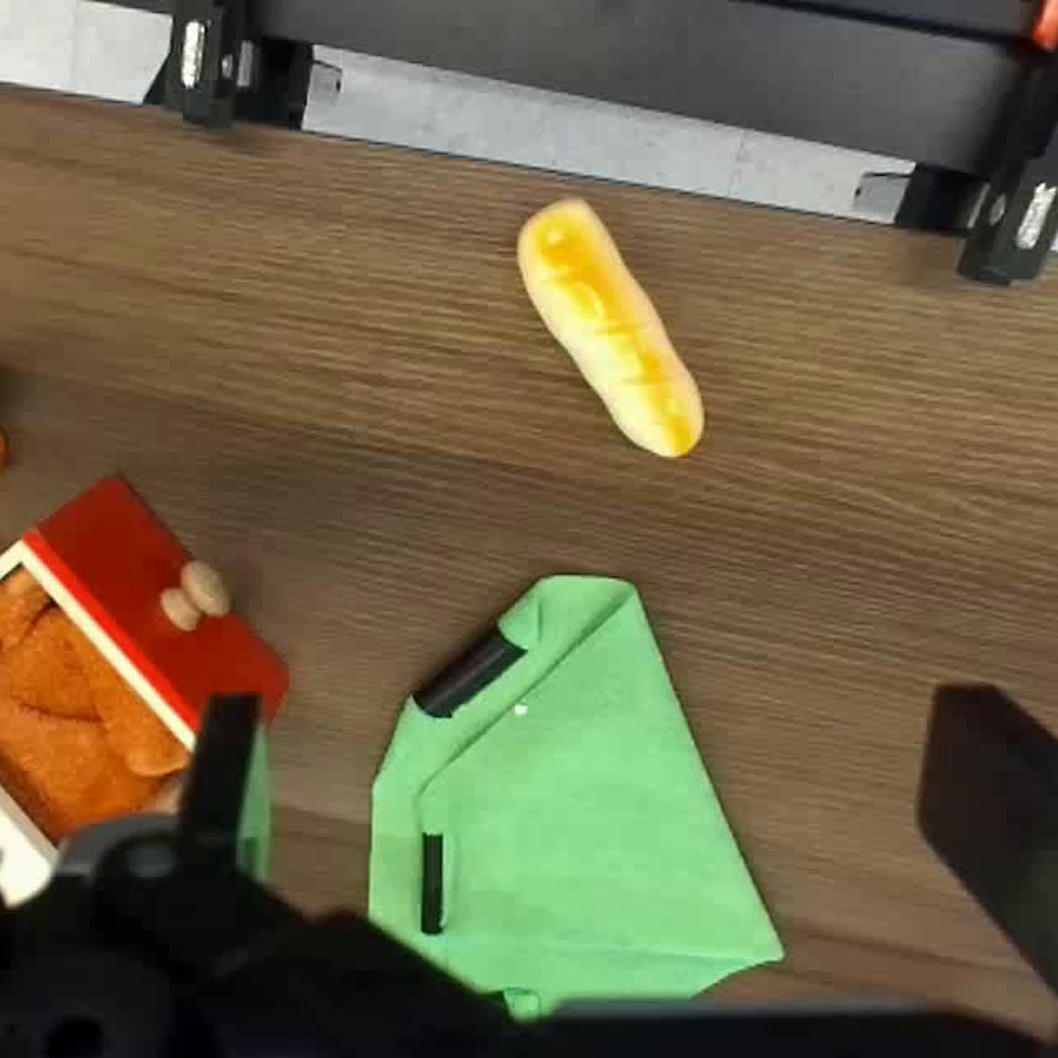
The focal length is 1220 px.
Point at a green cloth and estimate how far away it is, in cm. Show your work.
Position in the image: (578, 796)
Endpoints: (368, 890), (700, 754)
Apparent span = √((700 - 368)² + (890 - 754)²) = 359 px
Actual span ≈ 15.6 cm
Distance = focal length · actual span / apparent span = 1220 · 15.6 / 359 = 53.0 cm
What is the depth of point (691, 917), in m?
0.515
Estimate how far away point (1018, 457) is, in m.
0.433
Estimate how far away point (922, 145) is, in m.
0.401
